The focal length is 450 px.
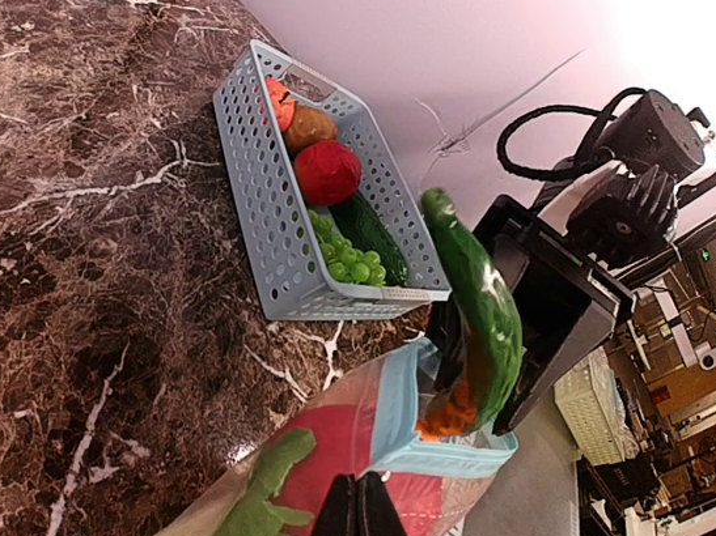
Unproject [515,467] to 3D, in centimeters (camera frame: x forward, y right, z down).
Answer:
(57.0, 22.3, 28.4)

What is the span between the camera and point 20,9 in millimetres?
286

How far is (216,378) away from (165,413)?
0.05 meters

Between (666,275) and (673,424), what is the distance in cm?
407.7

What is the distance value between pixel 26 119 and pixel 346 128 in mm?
394

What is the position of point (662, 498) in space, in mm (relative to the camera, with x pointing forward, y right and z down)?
(3527, 3196, 2438)

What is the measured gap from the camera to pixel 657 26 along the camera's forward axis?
558 mm

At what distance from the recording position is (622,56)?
23.81 inches

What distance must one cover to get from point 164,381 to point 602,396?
789mm

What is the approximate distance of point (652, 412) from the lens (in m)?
3.52

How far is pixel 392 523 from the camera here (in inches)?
2.78

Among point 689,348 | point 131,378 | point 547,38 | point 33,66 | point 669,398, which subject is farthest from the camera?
point 669,398

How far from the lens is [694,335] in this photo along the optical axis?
719 mm

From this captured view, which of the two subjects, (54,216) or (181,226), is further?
(181,226)

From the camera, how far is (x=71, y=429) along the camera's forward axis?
0.20m

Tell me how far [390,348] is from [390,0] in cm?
57.2

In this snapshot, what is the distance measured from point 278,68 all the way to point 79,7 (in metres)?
0.23

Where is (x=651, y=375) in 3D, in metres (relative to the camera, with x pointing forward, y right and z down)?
(3.635, 2.838, 1.063)

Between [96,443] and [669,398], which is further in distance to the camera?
[669,398]

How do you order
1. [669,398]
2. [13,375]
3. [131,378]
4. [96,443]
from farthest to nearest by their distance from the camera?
[669,398], [131,378], [96,443], [13,375]

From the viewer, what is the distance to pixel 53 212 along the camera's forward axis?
25.4cm

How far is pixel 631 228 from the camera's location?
166 millimetres

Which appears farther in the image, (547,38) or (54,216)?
(547,38)
